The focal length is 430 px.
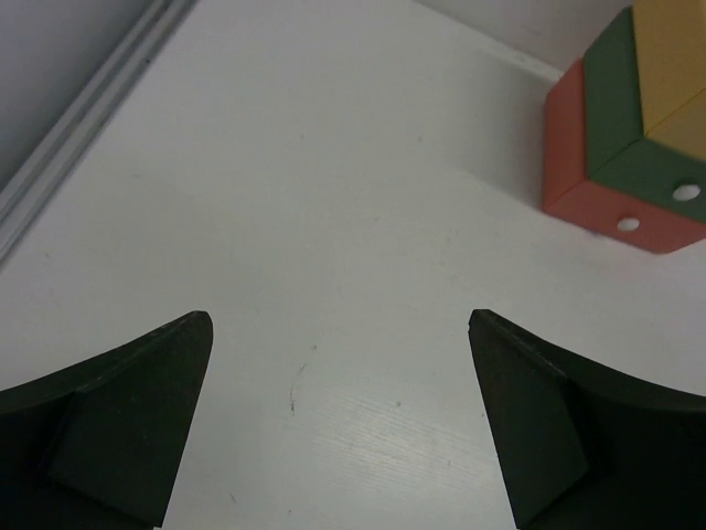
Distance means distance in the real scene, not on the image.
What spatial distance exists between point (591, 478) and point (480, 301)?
0.392m

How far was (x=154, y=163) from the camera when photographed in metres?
0.413

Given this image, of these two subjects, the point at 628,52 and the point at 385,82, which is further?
the point at 385,82

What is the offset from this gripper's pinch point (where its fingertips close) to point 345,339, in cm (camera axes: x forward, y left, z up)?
(25.0, 0.3, -4.7)

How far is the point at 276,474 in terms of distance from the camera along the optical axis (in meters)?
0.342

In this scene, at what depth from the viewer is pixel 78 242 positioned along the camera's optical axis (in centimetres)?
36.7

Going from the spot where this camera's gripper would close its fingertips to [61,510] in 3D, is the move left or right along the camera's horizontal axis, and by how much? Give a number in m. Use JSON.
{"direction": "left", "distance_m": 0.047}

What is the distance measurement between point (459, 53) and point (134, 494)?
0.646 m

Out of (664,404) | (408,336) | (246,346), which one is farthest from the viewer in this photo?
(408,336)

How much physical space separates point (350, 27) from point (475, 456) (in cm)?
53.0

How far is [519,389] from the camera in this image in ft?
0.348

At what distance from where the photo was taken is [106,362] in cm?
9.8

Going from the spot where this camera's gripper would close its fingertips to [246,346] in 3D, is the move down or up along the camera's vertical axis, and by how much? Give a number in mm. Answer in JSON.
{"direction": "down", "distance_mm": 49}

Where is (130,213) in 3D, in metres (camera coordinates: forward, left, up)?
(0.388, 0.204, 0.052)

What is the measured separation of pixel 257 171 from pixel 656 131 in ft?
1.238

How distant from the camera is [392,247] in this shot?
0.450 meters

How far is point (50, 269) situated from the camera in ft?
1.156

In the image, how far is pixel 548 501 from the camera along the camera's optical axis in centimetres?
9.1

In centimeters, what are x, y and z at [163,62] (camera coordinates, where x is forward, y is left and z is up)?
(45.9, 20.7, 22.4)

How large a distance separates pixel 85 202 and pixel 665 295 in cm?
65.5

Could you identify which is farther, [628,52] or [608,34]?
[608,34]

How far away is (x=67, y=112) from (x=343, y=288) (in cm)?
32.0

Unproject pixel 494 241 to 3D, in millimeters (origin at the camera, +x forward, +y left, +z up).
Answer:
(492, -159, 34)

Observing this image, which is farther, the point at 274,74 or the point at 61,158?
the point at 274,74

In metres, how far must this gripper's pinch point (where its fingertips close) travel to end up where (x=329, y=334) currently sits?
0.252

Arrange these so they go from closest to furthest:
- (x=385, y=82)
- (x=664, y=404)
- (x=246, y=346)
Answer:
(x=664, y=404), (x=246, y=346), (x=385, y=82)

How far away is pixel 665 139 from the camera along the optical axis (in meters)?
0.389
